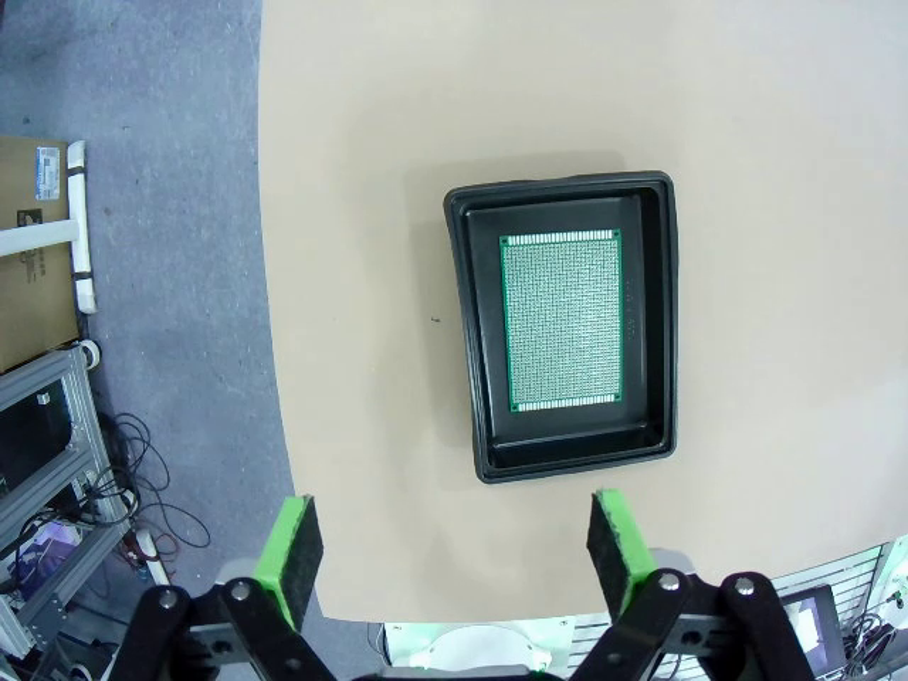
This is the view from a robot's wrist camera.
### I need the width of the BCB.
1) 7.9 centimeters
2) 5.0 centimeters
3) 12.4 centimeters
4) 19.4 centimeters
1)

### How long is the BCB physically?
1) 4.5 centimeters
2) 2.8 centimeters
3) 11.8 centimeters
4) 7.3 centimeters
3)

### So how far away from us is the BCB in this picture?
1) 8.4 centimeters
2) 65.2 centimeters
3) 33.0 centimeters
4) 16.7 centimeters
3)

